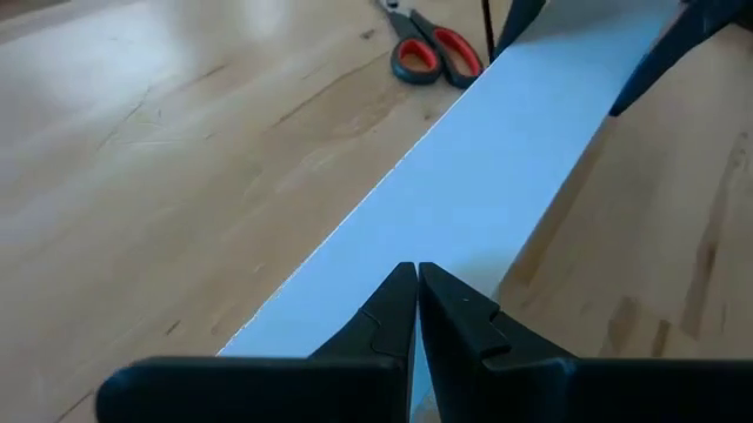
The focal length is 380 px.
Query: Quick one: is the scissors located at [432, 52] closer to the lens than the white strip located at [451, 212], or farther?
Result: farther
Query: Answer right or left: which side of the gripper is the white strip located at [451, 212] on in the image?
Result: right
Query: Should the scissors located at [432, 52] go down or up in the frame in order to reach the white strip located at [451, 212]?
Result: down
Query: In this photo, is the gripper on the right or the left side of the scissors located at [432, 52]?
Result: left
